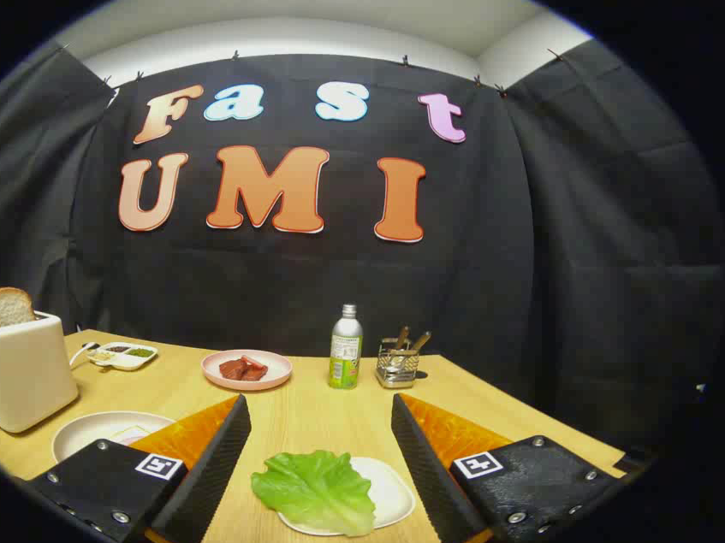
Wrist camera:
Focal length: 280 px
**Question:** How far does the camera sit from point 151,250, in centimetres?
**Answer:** 75.8 centimetres

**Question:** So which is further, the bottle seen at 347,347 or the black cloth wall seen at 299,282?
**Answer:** the black cloth wall

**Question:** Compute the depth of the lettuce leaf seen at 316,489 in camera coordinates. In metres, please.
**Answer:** 0.197 metres

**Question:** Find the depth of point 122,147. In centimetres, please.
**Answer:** 73.1 centimetres

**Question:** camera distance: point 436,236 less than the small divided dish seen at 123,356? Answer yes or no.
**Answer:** no

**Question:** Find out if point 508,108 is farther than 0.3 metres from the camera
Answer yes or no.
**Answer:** yes

